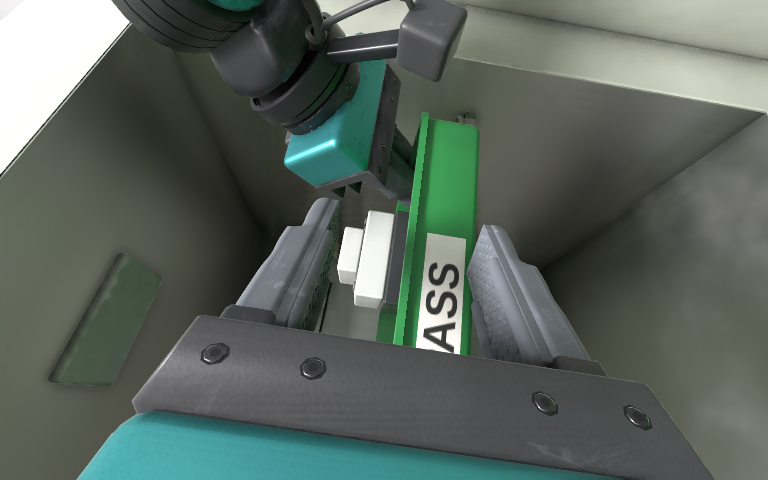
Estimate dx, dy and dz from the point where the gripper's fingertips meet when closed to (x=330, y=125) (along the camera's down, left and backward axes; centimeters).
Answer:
(-6.5, 4.1, -3.5)

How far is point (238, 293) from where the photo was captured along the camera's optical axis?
21.07 inches

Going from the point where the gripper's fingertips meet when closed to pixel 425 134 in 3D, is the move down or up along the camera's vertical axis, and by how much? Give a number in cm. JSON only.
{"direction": "up", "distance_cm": 6.5}

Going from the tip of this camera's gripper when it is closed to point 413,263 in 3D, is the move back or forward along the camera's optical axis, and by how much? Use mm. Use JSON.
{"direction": "forward", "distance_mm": 22}

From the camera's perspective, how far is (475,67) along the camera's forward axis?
270 mm

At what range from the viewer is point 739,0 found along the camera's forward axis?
26.8 centimetres

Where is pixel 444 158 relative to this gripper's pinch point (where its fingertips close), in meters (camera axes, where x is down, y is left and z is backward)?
(-0.049, -0.027, -0.047)

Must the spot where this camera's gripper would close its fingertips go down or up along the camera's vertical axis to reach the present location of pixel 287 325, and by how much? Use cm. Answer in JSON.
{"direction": "down", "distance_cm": 2.3}

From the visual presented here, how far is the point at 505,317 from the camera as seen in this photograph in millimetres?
108

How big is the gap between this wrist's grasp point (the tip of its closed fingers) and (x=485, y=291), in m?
0.04

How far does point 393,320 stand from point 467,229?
18.1cm

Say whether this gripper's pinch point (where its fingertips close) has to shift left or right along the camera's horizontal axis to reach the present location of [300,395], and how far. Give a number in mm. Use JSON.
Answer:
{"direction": "left", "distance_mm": 24}

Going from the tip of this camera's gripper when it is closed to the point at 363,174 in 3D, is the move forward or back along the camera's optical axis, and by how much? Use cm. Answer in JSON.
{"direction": "forward", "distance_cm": 5.1}

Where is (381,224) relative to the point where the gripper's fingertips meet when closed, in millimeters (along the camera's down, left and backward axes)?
(-11, 12, -103)

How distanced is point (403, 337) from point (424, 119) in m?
0.13

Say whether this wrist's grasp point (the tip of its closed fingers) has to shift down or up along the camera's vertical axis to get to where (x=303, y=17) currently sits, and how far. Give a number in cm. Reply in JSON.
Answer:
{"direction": "up", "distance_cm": 10.9}

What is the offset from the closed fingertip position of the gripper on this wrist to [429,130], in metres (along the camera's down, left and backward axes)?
(-0.069, -0.019, -0.054)

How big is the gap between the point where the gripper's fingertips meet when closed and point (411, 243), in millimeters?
23

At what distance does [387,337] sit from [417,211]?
7.41 inches

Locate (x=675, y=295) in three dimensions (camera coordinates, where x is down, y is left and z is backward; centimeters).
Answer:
(5.6, -29.2, -32.6)
